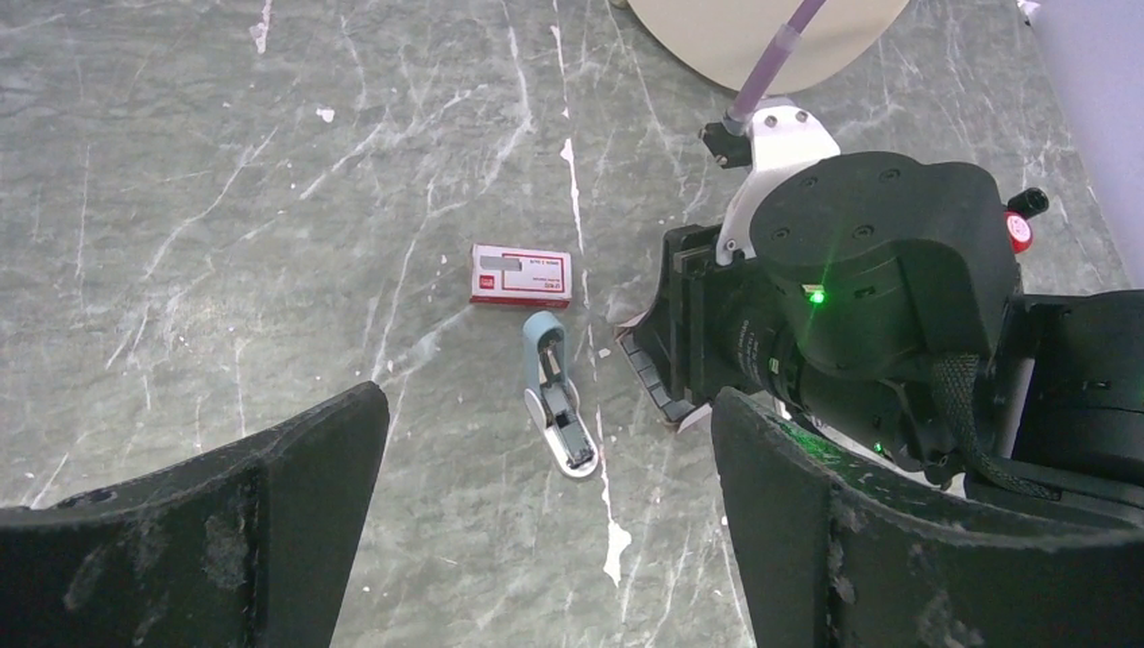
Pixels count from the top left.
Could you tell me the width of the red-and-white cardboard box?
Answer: 3.9 centimeters
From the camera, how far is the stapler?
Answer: 37.1 centimeters
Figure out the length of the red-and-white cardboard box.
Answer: 6.7 centimeters
